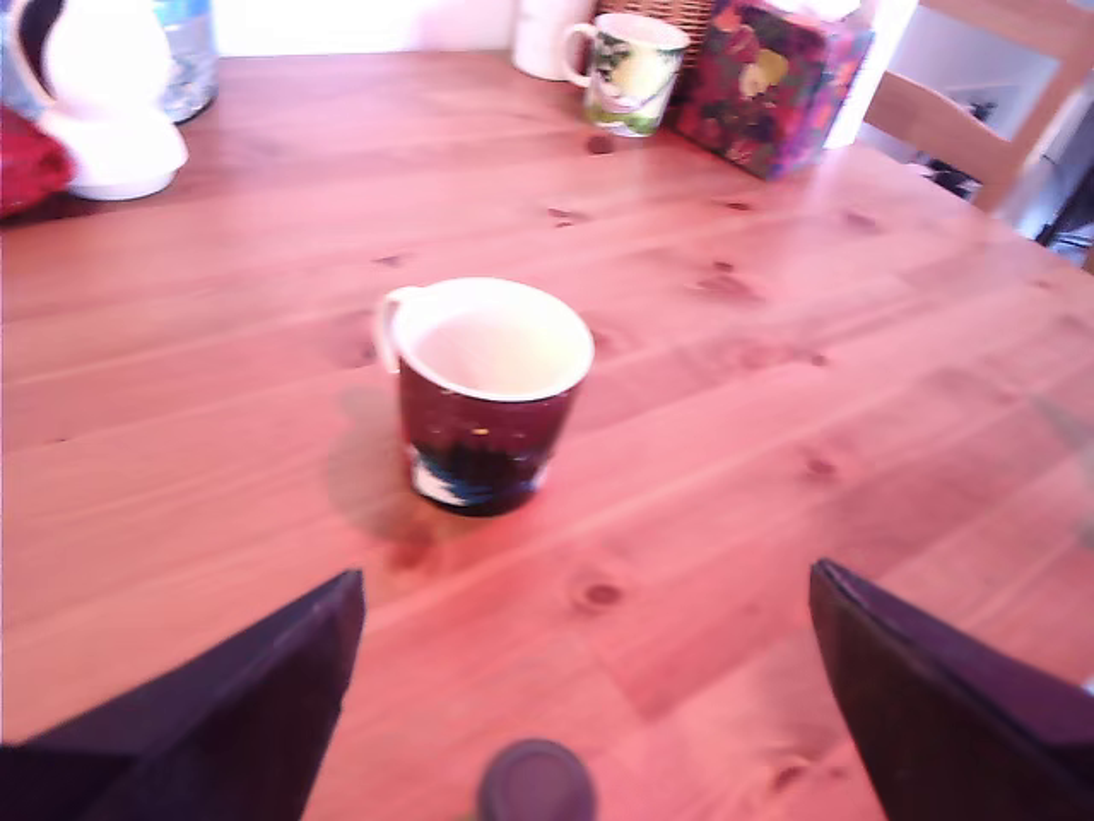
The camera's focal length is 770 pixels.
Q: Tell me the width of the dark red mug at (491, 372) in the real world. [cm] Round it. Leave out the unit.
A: 8
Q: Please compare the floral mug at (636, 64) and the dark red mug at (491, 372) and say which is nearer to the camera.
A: dark red mug
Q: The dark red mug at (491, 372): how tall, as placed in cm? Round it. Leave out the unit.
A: 8
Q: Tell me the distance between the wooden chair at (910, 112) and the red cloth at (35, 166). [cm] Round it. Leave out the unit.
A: 91
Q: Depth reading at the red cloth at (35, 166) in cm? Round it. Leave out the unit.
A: 44
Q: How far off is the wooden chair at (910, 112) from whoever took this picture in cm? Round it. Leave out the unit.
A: 94
